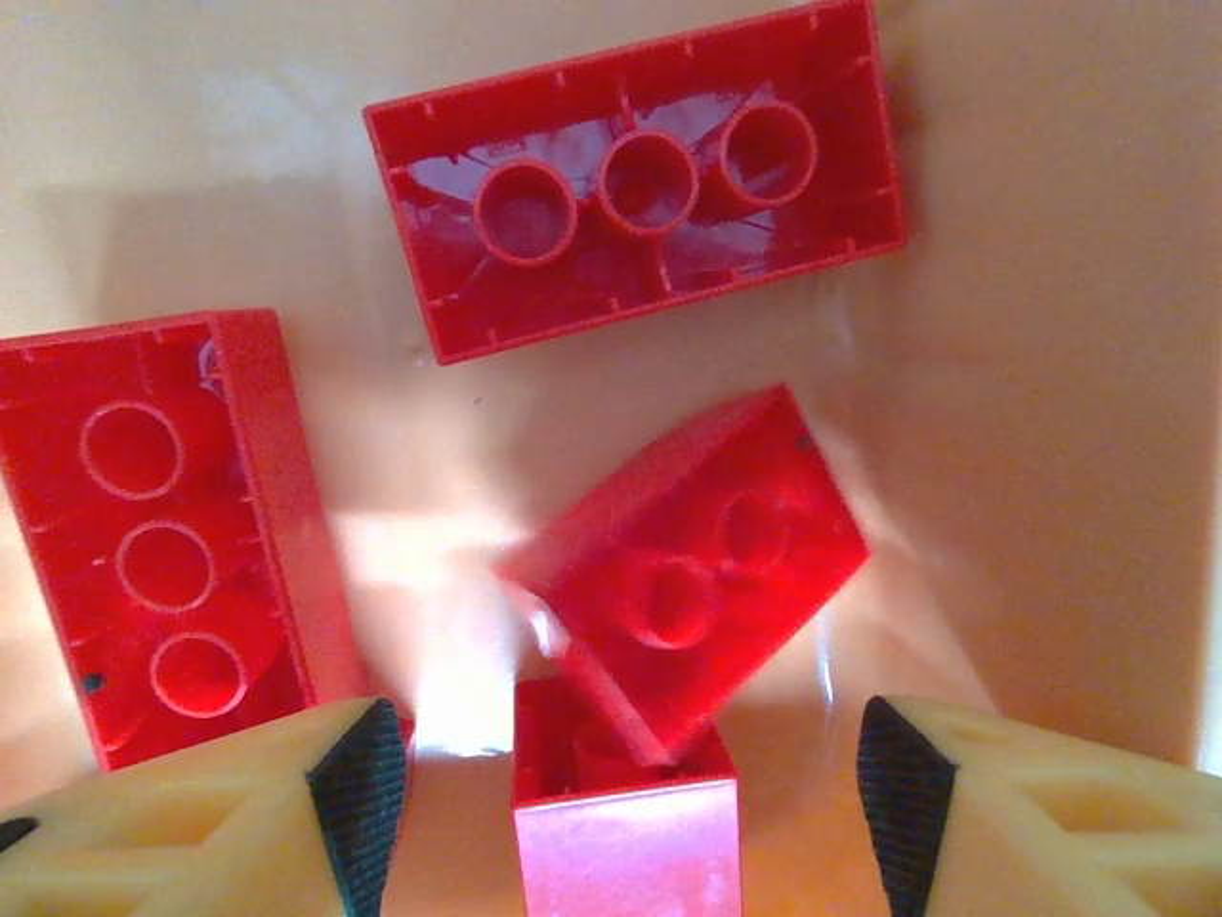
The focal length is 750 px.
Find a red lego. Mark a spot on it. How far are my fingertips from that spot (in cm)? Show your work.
Where the fingertips would meet: at (631, 732), depth ≈ 9.4 cm
Red lego: at (625, 182), depth ≈ 9.7 cm
Forward = object depth − fingertip depth = 9.7 − 9.4 = 0.3 cm
Right of the fingertips ≈ -0.1 cm
Down from the fingertips ≈ -7.1 cm
Straight-line distance = √(forward² + right² + down²) = √(0.3² + (-0.1)² + (-7.1)²) = 7.1 cm
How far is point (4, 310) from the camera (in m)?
0.108
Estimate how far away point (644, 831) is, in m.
0.102
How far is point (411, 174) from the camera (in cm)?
9.7
